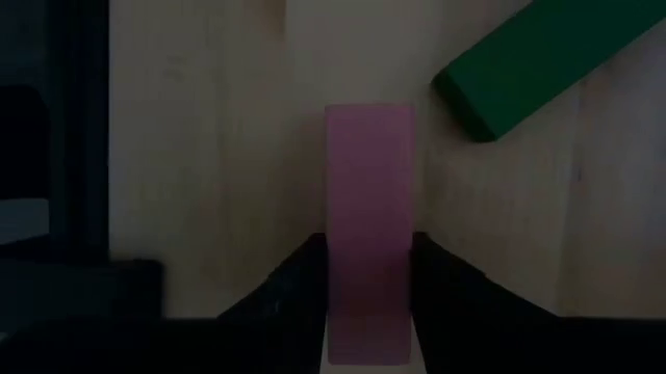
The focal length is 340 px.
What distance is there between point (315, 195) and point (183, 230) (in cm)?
4.4

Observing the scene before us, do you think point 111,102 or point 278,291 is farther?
point 111,102

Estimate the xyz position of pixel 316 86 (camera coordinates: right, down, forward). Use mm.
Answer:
(-6, -31, 102)

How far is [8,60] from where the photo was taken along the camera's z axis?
0.105 metres

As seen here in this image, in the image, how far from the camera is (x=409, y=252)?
0.093 m

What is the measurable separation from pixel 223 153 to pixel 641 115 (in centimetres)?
12.3

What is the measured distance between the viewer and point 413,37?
9.9 cm

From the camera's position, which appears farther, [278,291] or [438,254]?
[438,254]

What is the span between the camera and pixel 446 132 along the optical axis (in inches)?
3.99

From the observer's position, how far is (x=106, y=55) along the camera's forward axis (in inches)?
4.09

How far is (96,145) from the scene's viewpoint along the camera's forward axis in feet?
0.347

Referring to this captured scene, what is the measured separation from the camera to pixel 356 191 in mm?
88

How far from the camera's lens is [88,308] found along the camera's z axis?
0.339 feet

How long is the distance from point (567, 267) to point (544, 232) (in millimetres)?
13

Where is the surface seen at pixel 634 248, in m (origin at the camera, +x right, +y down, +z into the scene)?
(0.090, 0.018, 0.101)

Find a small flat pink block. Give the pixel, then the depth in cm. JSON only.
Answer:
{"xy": [368, 229], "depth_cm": 8.9}

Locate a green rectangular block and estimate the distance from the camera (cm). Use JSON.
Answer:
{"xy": [536, 62], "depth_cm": 9.0}

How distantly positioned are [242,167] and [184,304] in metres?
0.049

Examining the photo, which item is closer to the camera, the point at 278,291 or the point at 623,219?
the point at 278,291
